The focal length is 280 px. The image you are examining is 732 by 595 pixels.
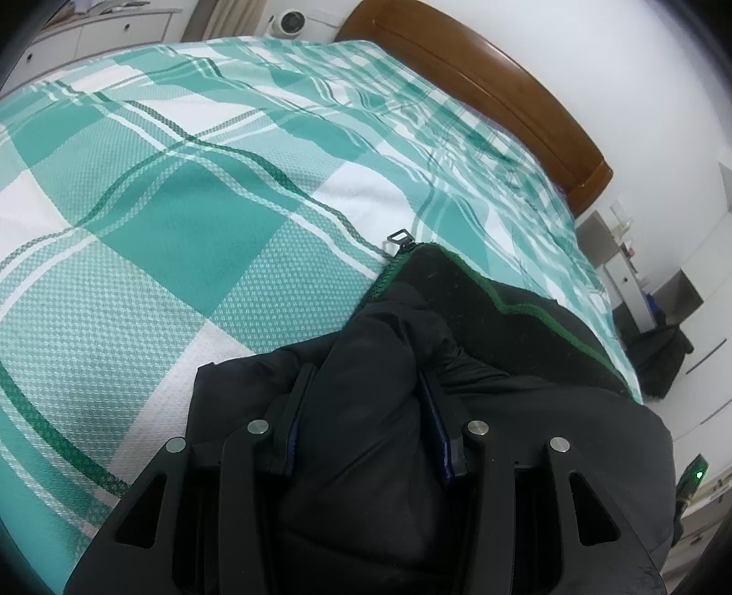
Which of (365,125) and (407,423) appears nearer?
(407,423)

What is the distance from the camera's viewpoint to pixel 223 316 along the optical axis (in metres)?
0.105

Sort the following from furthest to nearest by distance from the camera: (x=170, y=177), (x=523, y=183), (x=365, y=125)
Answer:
(x=523, y=183) → (x=365, y=125) → (x=170, y=177)

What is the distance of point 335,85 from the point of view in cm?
41.1

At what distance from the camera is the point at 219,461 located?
61mm

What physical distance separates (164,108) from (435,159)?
41.9 cm

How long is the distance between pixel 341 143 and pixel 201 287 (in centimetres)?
21.1

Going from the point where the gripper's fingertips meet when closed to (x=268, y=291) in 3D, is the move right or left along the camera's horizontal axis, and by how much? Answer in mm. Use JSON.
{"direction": "left", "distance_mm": 43}

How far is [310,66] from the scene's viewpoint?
1.604ft

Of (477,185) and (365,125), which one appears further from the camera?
(477,185)

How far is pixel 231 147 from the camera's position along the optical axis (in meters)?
0.155

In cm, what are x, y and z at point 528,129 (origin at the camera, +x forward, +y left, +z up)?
(122.5, -98.1, 104.2)

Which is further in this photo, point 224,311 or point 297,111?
point 297,111

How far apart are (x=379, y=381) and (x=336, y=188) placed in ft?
0.477

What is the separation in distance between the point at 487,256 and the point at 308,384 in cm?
26.8

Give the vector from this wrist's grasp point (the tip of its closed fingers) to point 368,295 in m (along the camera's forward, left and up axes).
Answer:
(0.029, -0.003, 0.040)

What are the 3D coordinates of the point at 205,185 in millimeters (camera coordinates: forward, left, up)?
(129, 88, 66)

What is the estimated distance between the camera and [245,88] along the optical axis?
23.0 cm

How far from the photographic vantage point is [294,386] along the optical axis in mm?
96

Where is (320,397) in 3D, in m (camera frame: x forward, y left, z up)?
(0.089, 0.014, -0.031)

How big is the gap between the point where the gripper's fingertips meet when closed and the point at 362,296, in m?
0.048

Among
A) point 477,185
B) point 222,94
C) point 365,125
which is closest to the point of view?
point 222,94

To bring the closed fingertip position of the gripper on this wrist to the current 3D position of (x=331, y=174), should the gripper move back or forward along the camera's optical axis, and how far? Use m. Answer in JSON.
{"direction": "forward", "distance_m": 0.064}

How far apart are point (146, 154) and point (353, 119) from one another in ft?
0.980

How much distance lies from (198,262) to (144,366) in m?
0.052

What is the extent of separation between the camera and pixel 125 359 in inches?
2.74

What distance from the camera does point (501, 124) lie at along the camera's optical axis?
1251 mm
